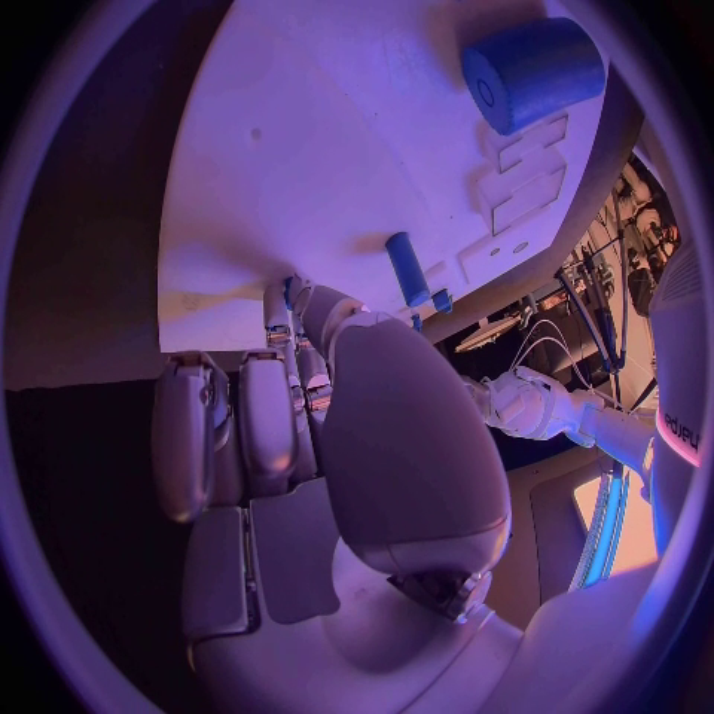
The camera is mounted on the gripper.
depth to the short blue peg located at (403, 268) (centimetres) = 11.5
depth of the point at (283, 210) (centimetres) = 8.5
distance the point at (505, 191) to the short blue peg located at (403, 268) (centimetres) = 8.2
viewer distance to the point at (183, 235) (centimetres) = 7.1
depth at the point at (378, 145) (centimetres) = 7.1
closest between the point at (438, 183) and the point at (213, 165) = point at (213, 165)
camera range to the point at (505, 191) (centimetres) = 8.8
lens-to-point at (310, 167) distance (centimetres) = 7.1
